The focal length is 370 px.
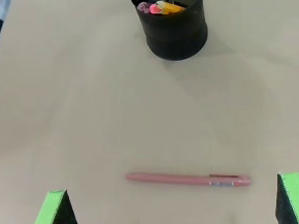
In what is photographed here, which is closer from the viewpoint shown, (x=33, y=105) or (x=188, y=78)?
(x=188, y=78)

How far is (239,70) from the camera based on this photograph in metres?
0.452

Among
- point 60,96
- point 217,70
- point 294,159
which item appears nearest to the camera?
point 294,159

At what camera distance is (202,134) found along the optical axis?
1.422ft

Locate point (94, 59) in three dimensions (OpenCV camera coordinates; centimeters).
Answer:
(-7.5, -7.0, 49.9)

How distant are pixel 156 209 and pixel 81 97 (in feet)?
0.572

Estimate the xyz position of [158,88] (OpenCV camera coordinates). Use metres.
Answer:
(0.011, -0.029, 0.465)

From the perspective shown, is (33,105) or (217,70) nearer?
(217,70)

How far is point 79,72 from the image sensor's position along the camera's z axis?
496 mm

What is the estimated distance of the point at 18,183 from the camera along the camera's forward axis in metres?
0.459

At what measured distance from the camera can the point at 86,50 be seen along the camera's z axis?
19.96 inches

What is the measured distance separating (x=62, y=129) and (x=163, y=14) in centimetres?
19.6

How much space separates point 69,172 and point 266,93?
0.258m

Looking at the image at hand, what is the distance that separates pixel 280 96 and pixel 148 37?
0.589ft

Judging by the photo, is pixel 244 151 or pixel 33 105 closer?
pixel 244 151

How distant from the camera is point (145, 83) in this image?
0.472 m

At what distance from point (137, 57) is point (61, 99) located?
0.380 ft

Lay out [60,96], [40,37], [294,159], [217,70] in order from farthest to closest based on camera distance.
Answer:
[40,37] > [60,96] > [217,70] > [294,159]

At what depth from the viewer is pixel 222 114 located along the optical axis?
1.434 ft

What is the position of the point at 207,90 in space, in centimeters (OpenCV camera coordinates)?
(7.1, -2.6, 45.1)

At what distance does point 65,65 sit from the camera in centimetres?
50.5

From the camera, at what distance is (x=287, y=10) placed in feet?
1.531

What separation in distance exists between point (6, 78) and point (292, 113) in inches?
15.47
